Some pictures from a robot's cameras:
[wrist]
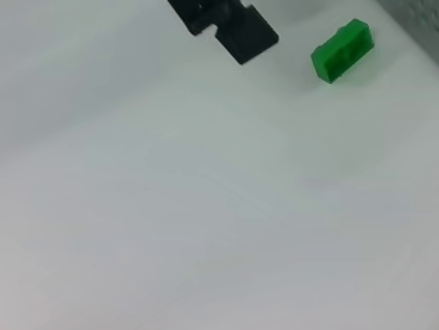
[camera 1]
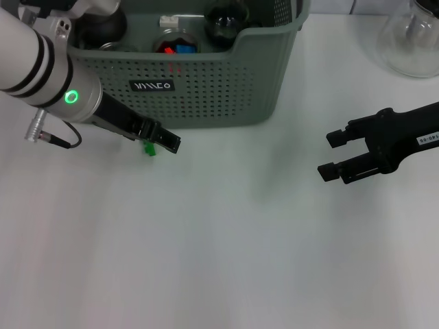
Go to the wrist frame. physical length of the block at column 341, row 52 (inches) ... 1.3
